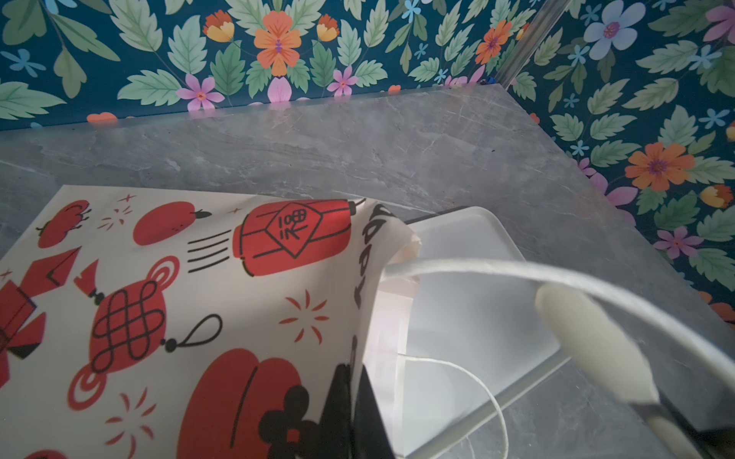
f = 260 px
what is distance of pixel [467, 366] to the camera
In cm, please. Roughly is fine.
29 cm
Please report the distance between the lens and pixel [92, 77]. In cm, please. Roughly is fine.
32 cm
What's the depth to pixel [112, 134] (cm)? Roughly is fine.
33 cm
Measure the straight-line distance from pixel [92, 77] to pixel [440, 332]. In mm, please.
520 mm
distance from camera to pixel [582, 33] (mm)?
533 mm
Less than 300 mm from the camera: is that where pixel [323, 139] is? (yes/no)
no
